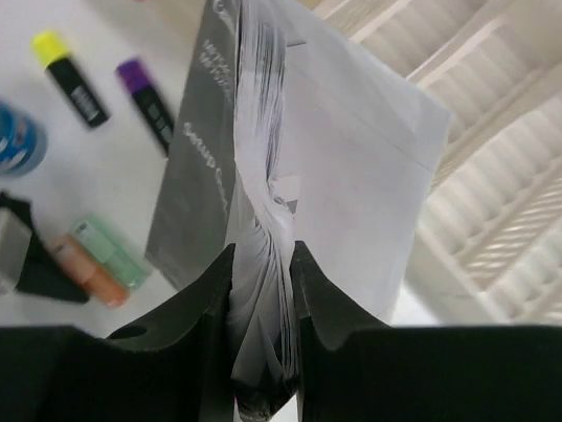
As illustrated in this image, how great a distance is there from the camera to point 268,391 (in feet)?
0.346

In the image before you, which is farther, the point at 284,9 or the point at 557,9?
the point at 557,9

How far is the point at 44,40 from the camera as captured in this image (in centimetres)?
38.9

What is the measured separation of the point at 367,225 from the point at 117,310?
0.897ft

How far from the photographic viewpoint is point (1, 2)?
1.341 ft

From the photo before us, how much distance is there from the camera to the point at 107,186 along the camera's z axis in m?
0.391

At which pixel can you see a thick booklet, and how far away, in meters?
(260, 132), 0.149 meters

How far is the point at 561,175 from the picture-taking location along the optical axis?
400 millimetres

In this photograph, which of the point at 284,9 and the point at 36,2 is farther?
the point at 36,2

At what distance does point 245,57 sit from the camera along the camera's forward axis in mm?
150

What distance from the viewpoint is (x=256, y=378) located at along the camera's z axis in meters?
0.108

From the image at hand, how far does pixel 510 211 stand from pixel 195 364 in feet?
1.349

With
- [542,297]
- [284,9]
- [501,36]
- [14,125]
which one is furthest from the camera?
[501,36]

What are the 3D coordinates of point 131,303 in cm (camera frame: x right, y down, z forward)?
(-13.7, 8.4, 38.0)

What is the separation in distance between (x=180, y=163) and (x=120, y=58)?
0.275 m

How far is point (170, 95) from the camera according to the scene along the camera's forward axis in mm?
403

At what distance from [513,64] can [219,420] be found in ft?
1.501

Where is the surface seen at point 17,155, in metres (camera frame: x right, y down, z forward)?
(-0.230, -0.048, 0.357)
